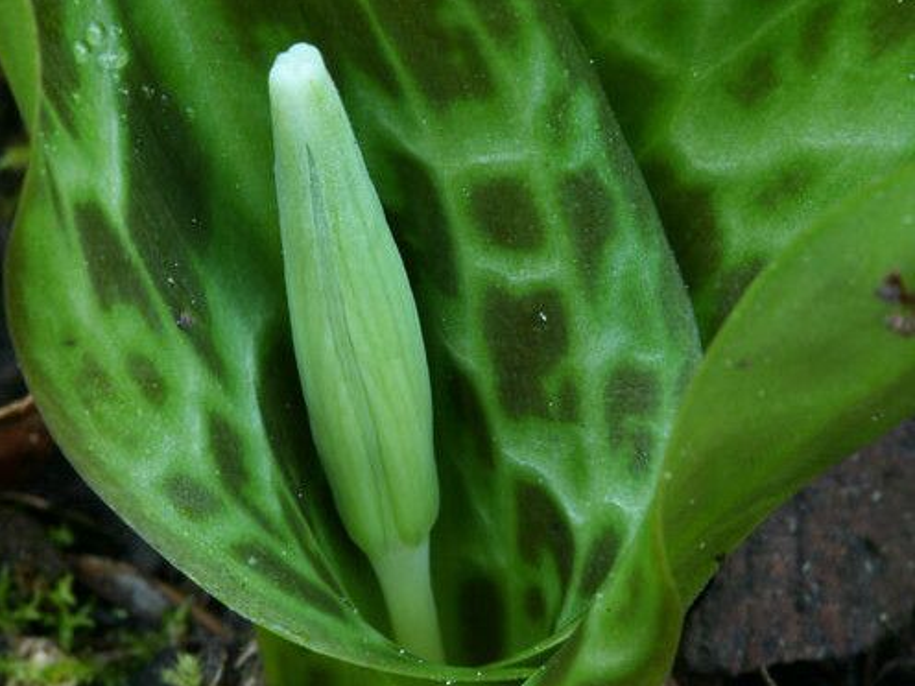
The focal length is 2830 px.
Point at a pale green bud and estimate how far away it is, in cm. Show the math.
Pixel: (358, 343)
Edge pixels: (297, 45), (419, 653)
Apparent size = √((419 - 297)² + (653 - 45)²) = 620 px
Real size ≈ 3.7 cm
Distance from the camera = focal length · real size / apparent size = 2830 · 3.7 / 620 = 16.9 cm
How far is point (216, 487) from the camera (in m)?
0.163
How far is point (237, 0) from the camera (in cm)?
17.0
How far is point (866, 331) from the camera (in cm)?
14.5
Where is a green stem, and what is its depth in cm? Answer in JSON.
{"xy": [412, 600], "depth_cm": 17.7}
